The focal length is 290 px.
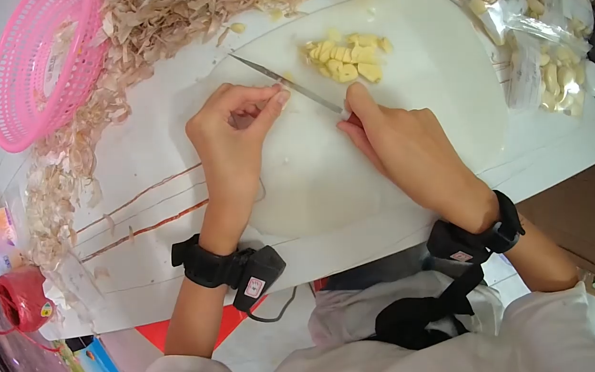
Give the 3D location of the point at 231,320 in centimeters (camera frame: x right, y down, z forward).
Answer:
(-15.8, 31.5, 62.6)

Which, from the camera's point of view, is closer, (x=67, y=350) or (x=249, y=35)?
(x=249, y=35)

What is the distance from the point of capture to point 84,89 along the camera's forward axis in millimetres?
264

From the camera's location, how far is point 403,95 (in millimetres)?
259

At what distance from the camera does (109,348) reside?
1050 millimetres

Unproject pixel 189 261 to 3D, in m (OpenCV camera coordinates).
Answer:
(-0.099, 0.068, 0.249)

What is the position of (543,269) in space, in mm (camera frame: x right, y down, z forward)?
(249, 75, 208)

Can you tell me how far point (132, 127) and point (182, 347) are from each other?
0.875 ft

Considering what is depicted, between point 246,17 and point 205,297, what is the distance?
0.30 m

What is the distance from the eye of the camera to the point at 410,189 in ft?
0.71

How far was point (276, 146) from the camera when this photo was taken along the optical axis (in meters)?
0.28

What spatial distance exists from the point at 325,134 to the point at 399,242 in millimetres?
132

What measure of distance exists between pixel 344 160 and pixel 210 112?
13.0 cm

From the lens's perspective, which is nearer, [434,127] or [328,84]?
[434,127]

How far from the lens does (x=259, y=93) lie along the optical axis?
24.3 cm

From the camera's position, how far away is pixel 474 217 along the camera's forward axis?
8.28 inches

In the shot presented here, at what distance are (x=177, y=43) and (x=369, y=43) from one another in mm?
205

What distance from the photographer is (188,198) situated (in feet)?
0.99

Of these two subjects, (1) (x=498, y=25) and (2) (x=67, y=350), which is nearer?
(1) (x=498, y=25)

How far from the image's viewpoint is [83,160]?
30.5 cm

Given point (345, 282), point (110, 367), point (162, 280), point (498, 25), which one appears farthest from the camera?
point (110, 367)

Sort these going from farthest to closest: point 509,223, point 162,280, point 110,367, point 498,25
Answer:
point 110,367, point 162,280, point 498,25, point 509,223

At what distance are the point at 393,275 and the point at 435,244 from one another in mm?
180
